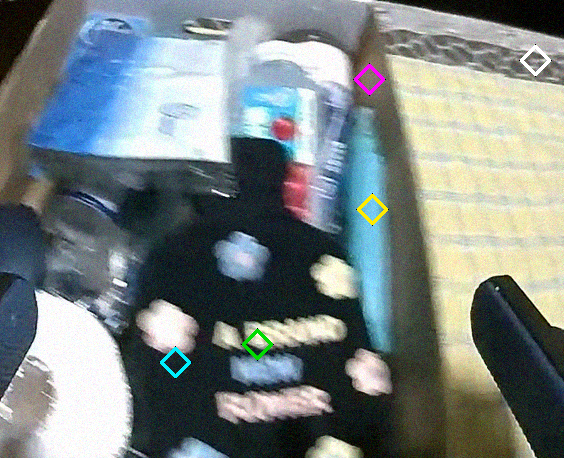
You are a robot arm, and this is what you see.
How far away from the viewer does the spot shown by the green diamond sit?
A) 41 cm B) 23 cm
B) 23 cm

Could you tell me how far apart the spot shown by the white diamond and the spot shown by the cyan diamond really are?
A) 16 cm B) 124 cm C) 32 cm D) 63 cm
D) 63 cm

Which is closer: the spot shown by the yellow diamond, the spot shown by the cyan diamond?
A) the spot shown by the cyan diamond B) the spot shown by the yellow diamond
A) the spot shown by the cyan diamond

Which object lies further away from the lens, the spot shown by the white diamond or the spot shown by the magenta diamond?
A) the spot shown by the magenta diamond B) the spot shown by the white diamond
B) the spot shown by the white diamond

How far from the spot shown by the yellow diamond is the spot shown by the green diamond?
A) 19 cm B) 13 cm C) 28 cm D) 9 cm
B) 13 cm

